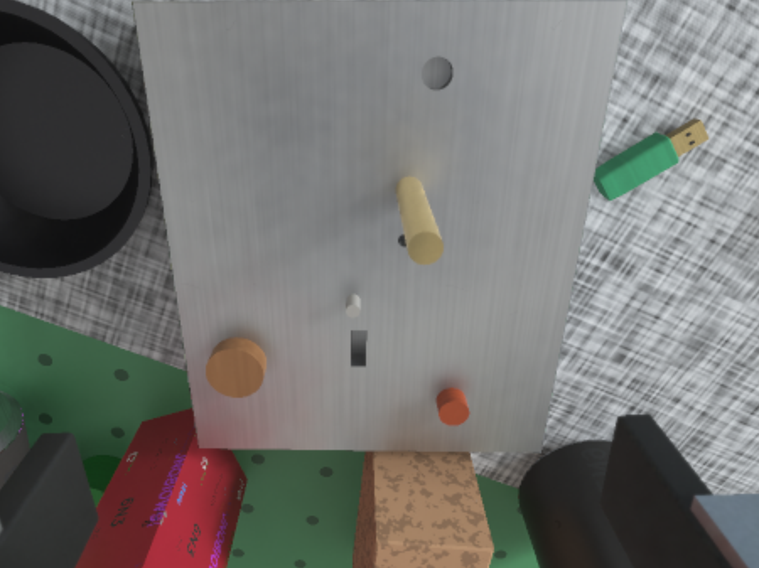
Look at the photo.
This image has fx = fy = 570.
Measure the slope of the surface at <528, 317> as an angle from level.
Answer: 0°
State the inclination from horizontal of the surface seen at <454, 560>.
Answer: 0°
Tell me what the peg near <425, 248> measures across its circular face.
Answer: 0.8 cm
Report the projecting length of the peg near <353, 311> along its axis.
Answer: 0.8 cm
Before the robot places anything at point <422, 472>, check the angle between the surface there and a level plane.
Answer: 90°
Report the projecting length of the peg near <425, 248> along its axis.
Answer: 4.8 cm
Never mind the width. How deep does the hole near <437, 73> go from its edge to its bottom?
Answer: 0.4 cm
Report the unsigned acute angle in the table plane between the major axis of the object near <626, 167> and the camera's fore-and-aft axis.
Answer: 60°
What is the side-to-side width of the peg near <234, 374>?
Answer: 2.0 cm
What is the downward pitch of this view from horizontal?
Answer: 64°
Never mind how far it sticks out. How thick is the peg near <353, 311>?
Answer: 0.5 cm
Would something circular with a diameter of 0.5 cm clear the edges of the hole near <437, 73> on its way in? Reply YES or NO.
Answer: YES
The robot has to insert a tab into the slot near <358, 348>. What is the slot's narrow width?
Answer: 0.5 cm
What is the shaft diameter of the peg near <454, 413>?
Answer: 1.1 cm
